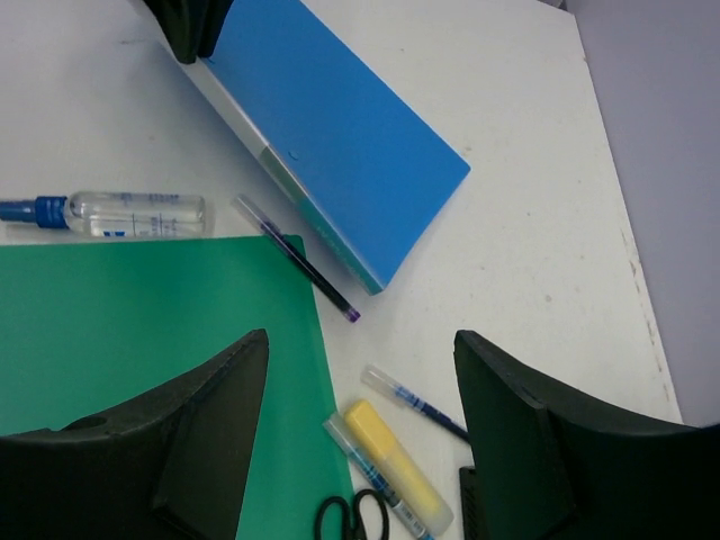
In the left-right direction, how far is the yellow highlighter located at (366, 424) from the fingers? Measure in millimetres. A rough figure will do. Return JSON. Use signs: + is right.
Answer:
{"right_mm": 3}
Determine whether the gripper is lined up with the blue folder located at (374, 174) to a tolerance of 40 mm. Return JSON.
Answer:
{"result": false}
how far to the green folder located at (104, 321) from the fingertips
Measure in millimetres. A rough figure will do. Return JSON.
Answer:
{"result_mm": 230}
